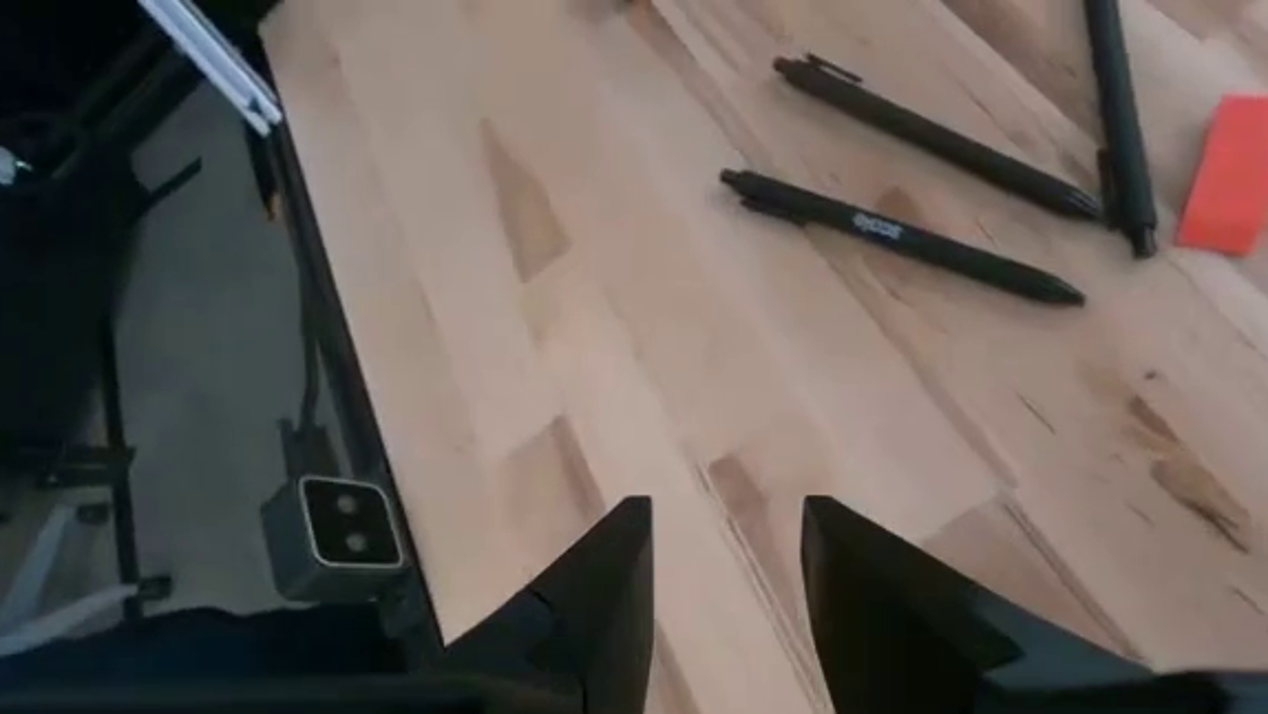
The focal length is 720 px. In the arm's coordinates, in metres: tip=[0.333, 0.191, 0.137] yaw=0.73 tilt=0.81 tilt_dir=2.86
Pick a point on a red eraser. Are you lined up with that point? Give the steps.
Red eraser: pixel (1253, 129)
Going straight down, the gripper lands at: (918, 571)
Gap right in the picture ≈ 0.108 m
Gap up in the picture ≈ 0.124 m
Picture right, in the arm's axes = (cos(yaw), sin(yaw)) = (cos(0.73), sin(0.73)) = (0.745, 0.667)
Picture up, in the arm's axes = (-sin(yaw), cos(yaw)) = (-0.667, 0.745)
Move = gap right * picture right + gap up * picture up = 0.108 * (0.745, 0.667) + 0.124 * (-0.667, 0.745) = (-0.002, 0.164) m
Target = tip + move = (0.333, 0.191) + (-0.002, 0.164) = (0.331, 0.355) m
Distance to move = sqrt((-0.002)^2 + 0.164^2) = 0.164 m
Lined up (within 0.02 m)? 0.164 >= 0.02, so no
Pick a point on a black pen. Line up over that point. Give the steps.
Black pen: pixel (776, 200)
Going straight down, the gripper lands at: (918, 571)
Gap right in the picture ≈ -0.038 m
Gap up in the picture ≈ 0.142 m
Picture right, in the arm's axes = (cos(yaw), sin(yaw)) = (cos(0.73), sin(0.73)) = (0.745, 0.667)
Picture up, in the arm's axes = (-sin(yaw), cos(yaw)) = (-0.667, 0.745)
Move = gap right * picture right + gap up * picture up = -0.038 * (0.745, 0.667) + 0.142 * (-0.667, 0.745) = (-0.123, 0.080) m
Target = tip + move = (0.333, 0.191) + (-0.123, 0.080) = (0.210, 0.271) m
Distance to move = sqrt((-0.123)^2 + 0.080^2) = 0.147 m
Already lined up (within 0.02 m)? 0.147 >= 0.02, so no
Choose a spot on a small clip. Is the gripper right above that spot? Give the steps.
Small clip: pixel (829, 67)
Going straight down, the gripper lands at: (918, 571)
Gap right in the picture ≈ -0.015 m
Gap up in the picture ≈ 0.197 m
Picture right, in the arm's axes = (cos(yaw), sin(yaw)) = (cos(0.73), sin(0.73)) = (0.745, 0.667)
Picture up, in the arm's axes = (-sin(yaw), cos(yaw)) = (-0.667, 0.745)
Move = gap right * picture right + gap up * picture up = -0.015 * (0.745, 0.667) + 0.197 * (-0.667, 0.745) = (-0.143, 0.137) m
Target = tip + move = (0.333, 0.191) + (-0.143, 0.137) = (0.190, 0.328) m
Distance to move = sqrt((-0.143)^2 + 0.137^2) = 0.198 m
Lined up (within 0.02 m)? 0.198 >= 0.02, so no
